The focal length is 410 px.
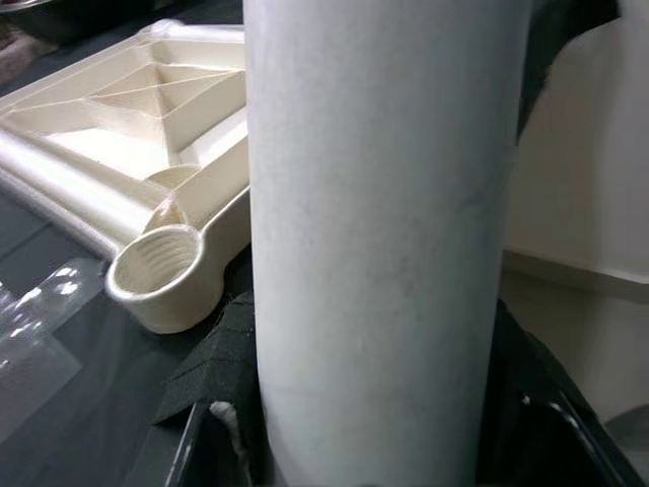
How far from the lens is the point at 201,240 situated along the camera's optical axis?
0.218 m

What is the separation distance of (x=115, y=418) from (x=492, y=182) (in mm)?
206

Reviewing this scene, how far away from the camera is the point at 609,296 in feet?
2.753

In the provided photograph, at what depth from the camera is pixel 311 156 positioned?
0.053 m

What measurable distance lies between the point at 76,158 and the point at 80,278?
12.3 cm

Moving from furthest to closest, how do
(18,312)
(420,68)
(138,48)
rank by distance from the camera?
(138,48) → (18,312) → (420,68)

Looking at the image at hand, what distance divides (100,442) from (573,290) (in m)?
0.876

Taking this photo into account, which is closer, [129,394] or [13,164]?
[129,394]

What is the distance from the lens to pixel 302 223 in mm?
54

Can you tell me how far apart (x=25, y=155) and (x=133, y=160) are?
0.098 meters

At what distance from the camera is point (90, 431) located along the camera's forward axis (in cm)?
19.2

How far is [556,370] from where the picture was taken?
0.065 meters

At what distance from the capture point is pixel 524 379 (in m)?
0.062

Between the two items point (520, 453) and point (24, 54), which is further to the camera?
point (24, 54)

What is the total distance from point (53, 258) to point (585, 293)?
2.962 ft

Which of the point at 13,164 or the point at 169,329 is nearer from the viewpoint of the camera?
the point at 169,329

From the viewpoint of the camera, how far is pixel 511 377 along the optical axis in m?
0.062

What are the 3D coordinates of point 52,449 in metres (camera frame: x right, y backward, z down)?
(-0.129, -0.192, 0.096)

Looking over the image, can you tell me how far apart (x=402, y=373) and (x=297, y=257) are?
0.069 ft

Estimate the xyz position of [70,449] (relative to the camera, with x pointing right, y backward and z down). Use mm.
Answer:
(-118, -188, 95)

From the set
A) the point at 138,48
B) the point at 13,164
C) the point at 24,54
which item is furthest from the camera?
the point at 24,54

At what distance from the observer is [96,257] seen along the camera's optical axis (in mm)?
294

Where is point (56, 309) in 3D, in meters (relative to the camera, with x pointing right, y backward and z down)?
(-0.175, -0.263, 0.043)
